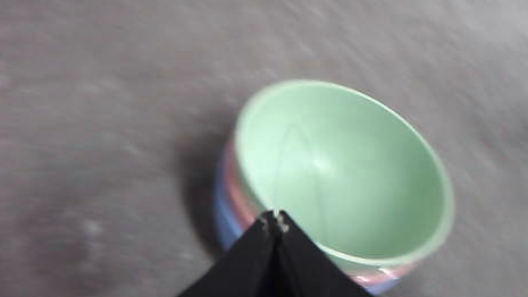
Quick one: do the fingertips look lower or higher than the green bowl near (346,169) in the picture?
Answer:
lower
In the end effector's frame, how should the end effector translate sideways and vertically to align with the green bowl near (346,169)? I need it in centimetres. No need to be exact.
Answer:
right by 6 centimetres and down by 11 centimetres
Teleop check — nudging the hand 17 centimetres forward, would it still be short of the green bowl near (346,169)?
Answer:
yes
